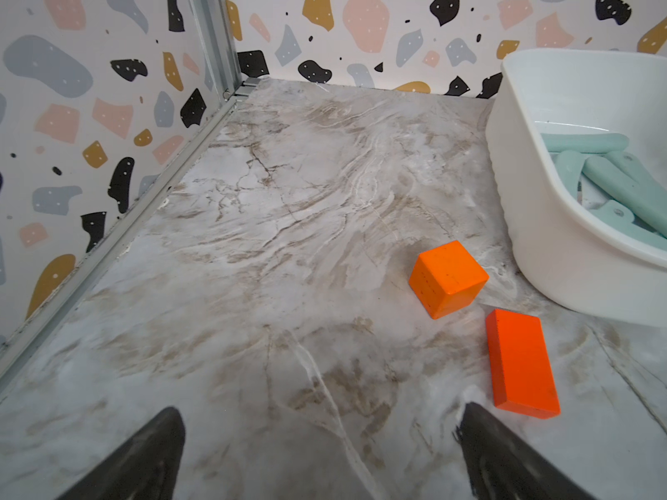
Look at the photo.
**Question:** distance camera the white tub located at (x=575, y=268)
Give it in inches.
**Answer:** 6.2

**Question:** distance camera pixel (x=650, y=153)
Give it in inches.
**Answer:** 10.6

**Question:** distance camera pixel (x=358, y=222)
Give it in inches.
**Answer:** 8.7

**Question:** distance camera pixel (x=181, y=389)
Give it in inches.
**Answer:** 5.7

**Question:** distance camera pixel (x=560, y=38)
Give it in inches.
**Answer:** 13.3

